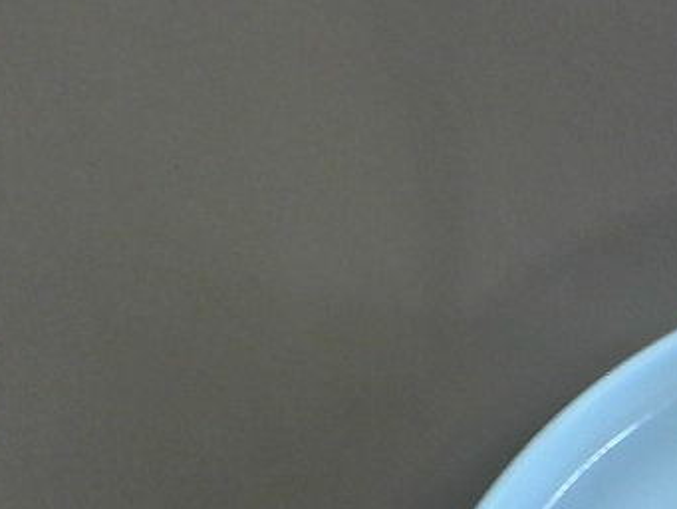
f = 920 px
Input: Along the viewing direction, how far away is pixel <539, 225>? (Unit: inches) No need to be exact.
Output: 6 inches
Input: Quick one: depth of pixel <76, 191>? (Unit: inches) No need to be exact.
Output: 6 inches
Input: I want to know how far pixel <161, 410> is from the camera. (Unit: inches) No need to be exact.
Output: 6 inches
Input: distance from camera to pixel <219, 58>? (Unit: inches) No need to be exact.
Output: 6 inches
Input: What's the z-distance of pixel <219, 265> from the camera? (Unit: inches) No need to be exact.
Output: 6 inches
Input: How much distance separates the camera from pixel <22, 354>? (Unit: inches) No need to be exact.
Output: 6 inches
